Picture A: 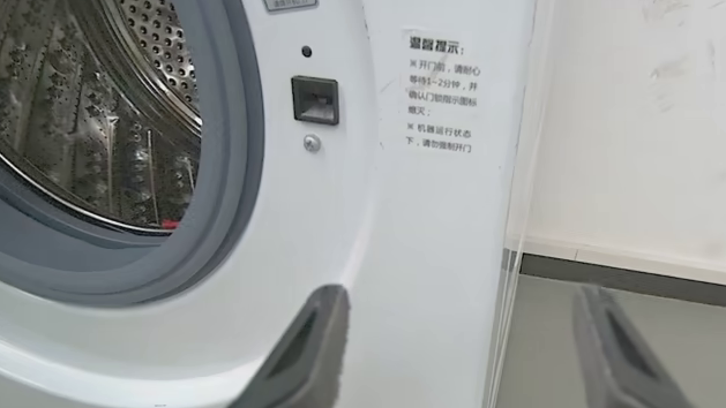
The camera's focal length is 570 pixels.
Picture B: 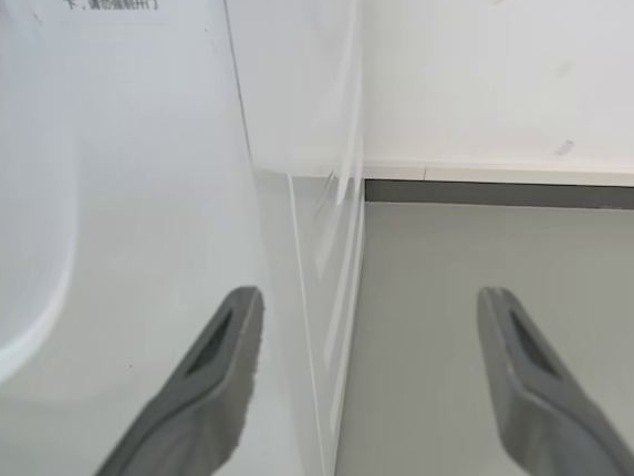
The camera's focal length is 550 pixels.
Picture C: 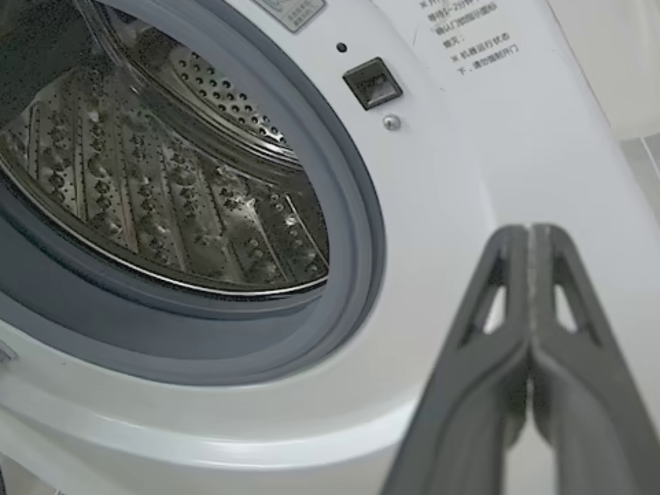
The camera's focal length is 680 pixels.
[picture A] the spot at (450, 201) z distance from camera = 10 in.
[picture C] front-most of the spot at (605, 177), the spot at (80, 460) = The spot at (605, 177).
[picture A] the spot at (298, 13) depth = 11 in.
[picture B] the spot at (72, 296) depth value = 11 in.
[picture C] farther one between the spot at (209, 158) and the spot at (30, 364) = The spot at (209, 158).
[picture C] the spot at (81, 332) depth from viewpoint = 22 in.
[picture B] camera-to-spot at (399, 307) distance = 29 in.
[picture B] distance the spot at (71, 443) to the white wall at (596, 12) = 30 in.
